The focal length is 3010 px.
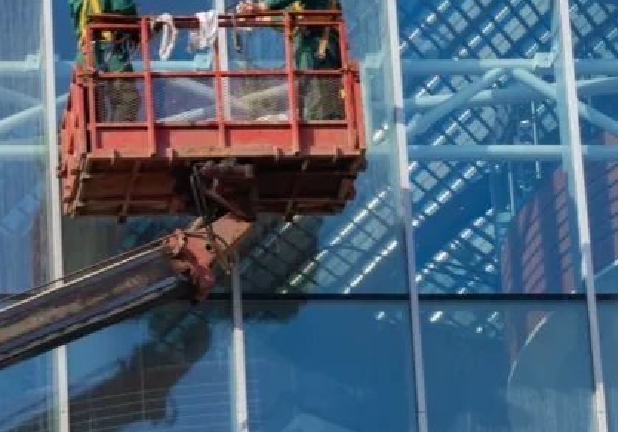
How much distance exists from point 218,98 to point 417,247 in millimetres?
3015

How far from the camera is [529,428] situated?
103ft

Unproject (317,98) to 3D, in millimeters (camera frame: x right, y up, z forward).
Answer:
(90, 1188, 30328)

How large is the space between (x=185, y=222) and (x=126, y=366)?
5.35 feet

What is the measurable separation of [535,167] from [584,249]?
105cm

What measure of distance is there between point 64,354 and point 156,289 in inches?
54.5

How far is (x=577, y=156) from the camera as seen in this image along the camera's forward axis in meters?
32.2

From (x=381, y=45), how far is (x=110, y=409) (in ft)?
16.3

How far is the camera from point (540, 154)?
32307 mm

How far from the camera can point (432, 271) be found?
3167 centimetres

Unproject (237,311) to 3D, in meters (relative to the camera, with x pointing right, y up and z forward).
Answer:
(-0.74, -1.00, 31.31)

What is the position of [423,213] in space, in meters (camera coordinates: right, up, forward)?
(1.21, 0.02, 31.89)

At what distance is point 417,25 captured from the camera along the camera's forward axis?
106 feet

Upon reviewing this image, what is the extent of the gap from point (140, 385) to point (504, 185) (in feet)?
14.8

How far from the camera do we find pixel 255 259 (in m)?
31.4

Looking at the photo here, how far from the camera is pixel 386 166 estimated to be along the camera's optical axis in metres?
32.0

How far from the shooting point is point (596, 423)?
31.4 m

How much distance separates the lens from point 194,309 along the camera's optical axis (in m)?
31.3
